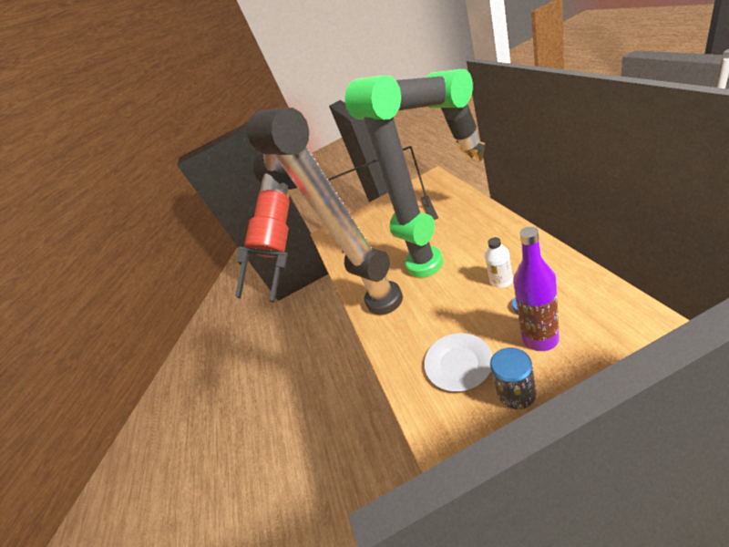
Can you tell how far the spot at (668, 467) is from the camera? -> 30.8 centimeters
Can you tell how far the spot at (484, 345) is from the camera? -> 84.3 centimeters
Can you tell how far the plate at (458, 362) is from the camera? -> 84.8 centimeters
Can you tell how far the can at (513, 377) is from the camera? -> 66.4 centimeters
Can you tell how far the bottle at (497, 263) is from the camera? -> 91.3 centimeters
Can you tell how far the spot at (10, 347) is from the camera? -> 200.6 centimeters
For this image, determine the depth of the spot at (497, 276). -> 94.2 centimeters
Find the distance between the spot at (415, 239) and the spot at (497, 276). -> 23.1 centimeters
